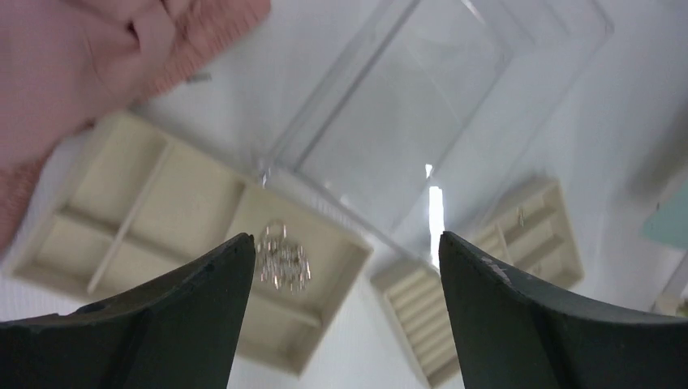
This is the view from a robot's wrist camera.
Answer right or left: where is the beige compartment tray near <153, 203> relative to the jewelry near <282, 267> in the photo?
Answer: left
Moving 10 centimetres along the pointing direction, do the gripper's fingertips overshoot the beige compartment tray near <153, 203>? Answer yes or no.
Answer: Yes.
The jewelry won't move. To reach it, does the beige compartment tray near <153, 203> go up or down in the image?
Answer: down
